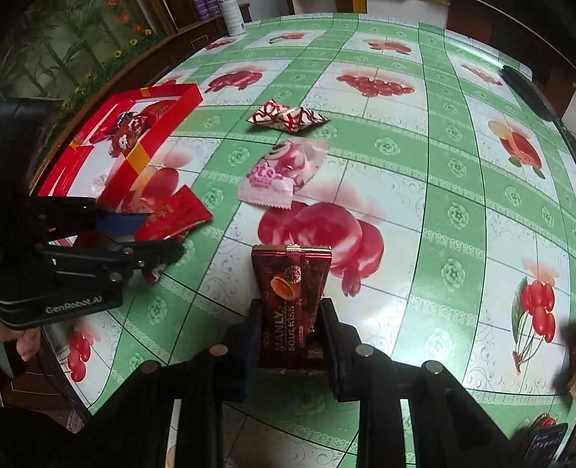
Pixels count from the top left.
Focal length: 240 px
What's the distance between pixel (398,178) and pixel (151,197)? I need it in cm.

About 22.7 centimetres.

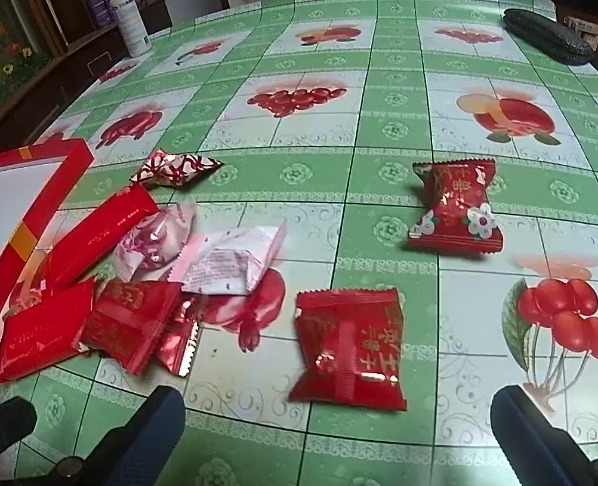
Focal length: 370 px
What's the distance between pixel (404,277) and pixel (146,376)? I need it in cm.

About 15.4 centimetres.

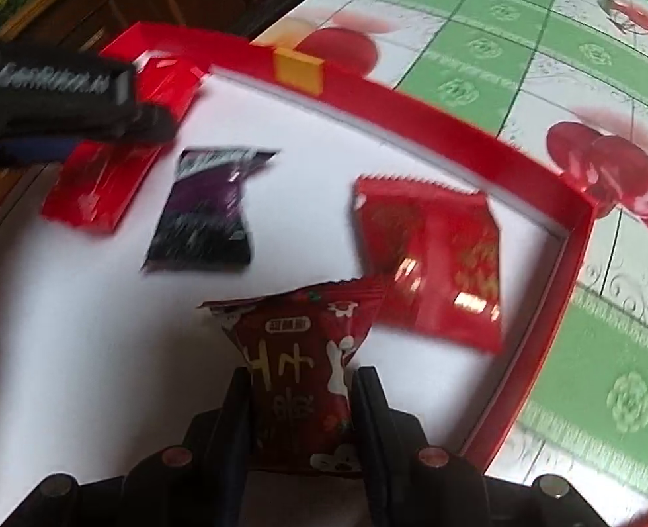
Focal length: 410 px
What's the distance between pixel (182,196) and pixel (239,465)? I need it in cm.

About 10.3 centimetres.

